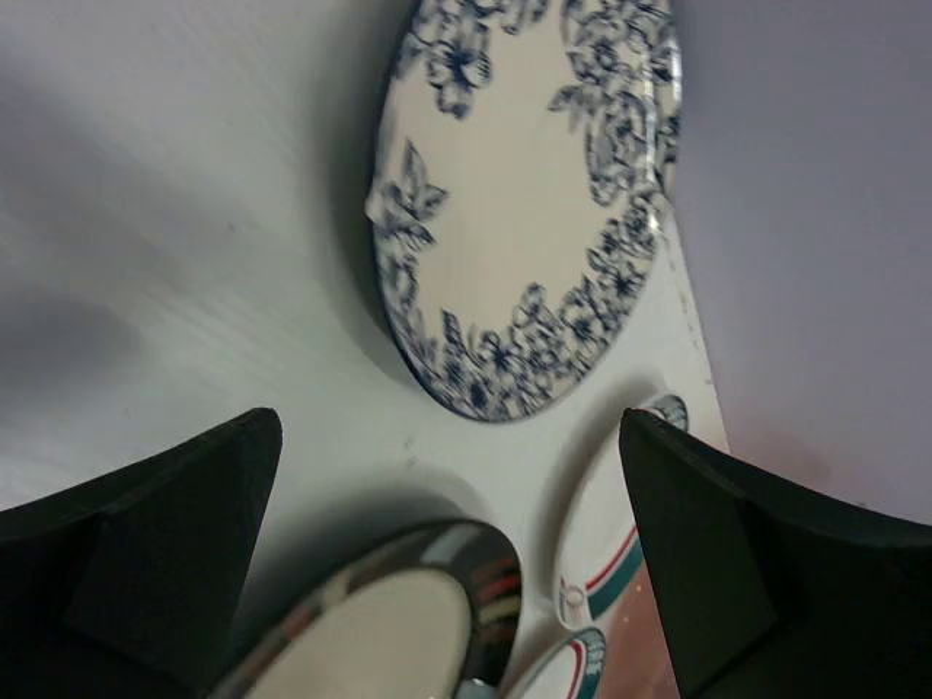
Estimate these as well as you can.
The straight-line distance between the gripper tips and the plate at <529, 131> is 5.9 in.
